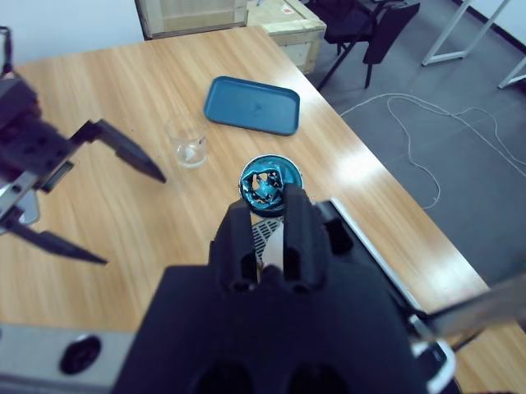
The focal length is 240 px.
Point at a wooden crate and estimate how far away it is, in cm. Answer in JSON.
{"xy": [165, 18], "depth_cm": 86.3}
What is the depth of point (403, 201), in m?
0.569
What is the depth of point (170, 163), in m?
0.515
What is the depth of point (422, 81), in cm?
227.4
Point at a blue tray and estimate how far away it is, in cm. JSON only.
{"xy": [242, 103], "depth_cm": 63.2}
